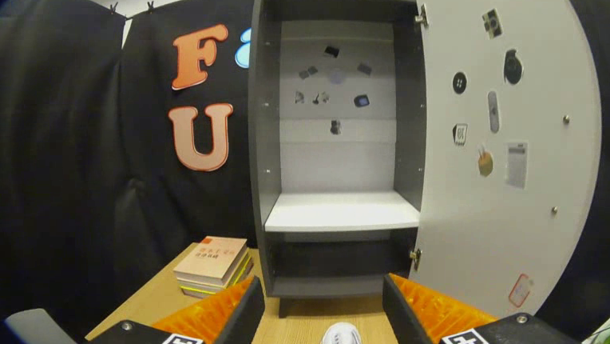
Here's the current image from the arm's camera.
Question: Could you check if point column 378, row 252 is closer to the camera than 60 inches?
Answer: Yes

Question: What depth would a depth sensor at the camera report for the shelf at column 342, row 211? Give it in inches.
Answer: Estimated at 22.6 inches.

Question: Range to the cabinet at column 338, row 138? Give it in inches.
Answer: Roughly 29.2 inches.

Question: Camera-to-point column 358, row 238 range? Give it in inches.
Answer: About 30.4 inches from the camera.

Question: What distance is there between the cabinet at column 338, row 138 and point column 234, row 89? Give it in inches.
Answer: Roughly 18.7 inches in a straight line.

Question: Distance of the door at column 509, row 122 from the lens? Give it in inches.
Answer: 8.6 inches from the camera.

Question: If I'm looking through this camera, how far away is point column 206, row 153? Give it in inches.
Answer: 38.5 inches or so.

